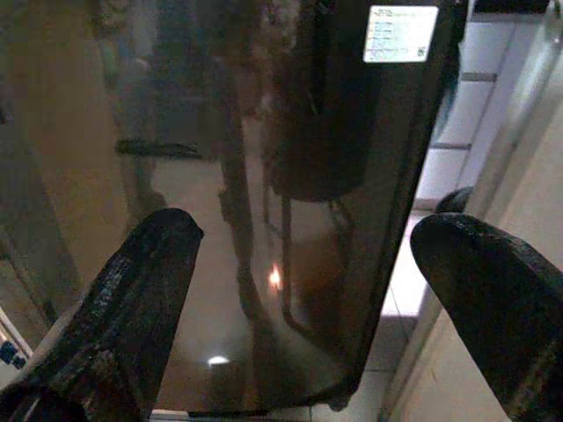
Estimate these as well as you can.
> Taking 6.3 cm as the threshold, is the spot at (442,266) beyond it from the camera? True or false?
true
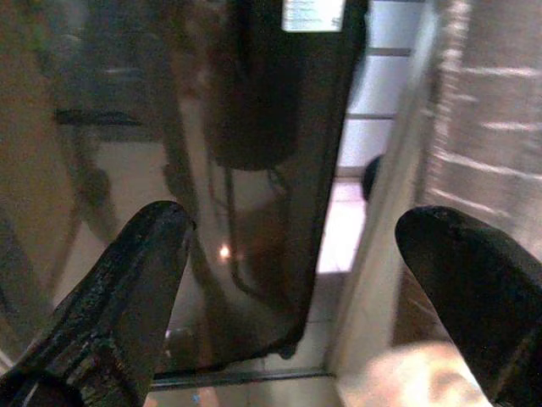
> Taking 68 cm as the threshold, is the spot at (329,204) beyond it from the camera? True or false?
false
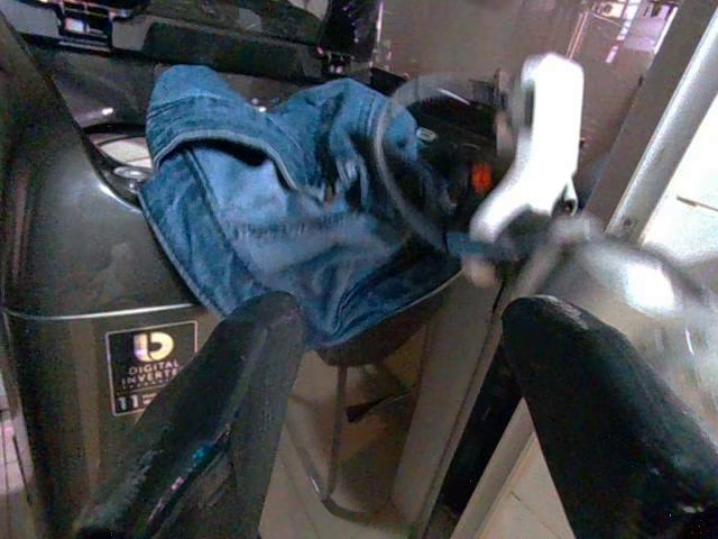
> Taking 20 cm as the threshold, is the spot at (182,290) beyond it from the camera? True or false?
true
